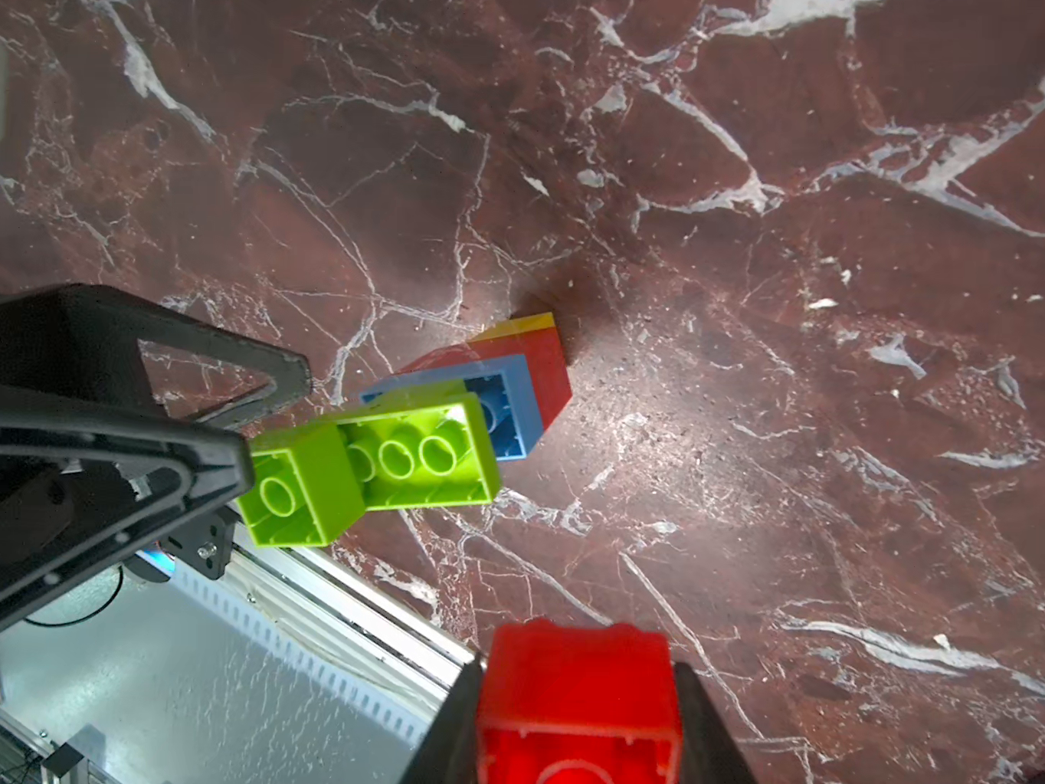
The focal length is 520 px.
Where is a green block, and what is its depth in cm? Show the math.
Position in the image: (302, 504)
Opposite edges: (237, 504), (355, 474)
Apparent size = √((355 − 237)² + (504 − 474)²) = 122 px
Physical size ≈ 3.9 cm
Depth = focal length × physical size / apparent size = 520 × 3.9 / 122 = 16.6 cm
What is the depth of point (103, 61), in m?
0.304
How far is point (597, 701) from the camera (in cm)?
8.2
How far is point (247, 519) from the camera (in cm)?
16.9
